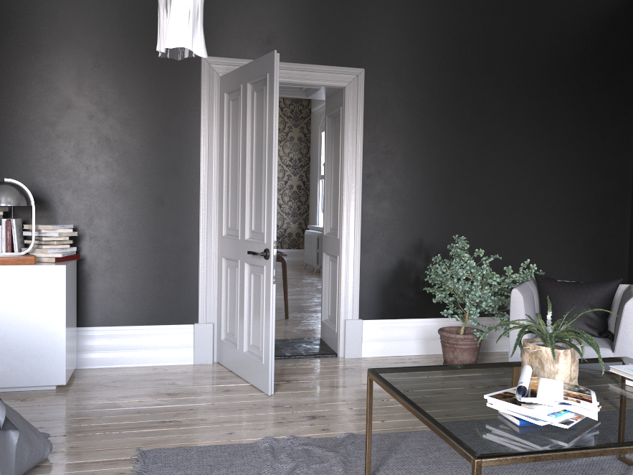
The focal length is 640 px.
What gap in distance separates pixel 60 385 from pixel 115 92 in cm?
228

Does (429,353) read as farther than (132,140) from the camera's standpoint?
Yes

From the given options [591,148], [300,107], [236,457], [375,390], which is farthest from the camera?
[300,107]

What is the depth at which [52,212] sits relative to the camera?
502 centimetres

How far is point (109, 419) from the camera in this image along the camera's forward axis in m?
3.91

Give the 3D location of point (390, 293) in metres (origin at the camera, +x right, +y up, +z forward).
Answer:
(0.66, -0.50, 5.70)

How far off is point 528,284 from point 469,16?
2601 millimetres

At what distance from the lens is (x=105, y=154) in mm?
5085

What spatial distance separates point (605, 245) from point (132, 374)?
4551 millimetres

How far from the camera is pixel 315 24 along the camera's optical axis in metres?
5.42

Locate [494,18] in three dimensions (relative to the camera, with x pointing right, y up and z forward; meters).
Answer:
(1.63, 2.01, 5.79)

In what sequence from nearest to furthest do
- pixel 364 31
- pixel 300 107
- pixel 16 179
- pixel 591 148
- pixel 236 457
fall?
1. pixel 236 457
2. pixel 16 179
3. pixel 364 31
4. pixel 591 148
5. pixel 300 107

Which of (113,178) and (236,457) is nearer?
(236,457)

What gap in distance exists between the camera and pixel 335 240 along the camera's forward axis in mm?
5778

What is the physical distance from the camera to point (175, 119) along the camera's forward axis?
5.20m

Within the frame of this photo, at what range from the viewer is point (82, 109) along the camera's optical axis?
16.5ft

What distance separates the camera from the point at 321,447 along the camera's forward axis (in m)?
3.47

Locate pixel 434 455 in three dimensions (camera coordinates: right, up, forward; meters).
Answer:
(0.63, -1.17, 3.40)

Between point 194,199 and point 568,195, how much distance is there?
3.53m

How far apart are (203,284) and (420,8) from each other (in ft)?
10.1

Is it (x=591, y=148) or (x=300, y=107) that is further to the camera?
(x=300, y=107)

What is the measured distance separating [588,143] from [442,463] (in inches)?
157

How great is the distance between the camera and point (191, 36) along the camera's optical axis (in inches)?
88.1
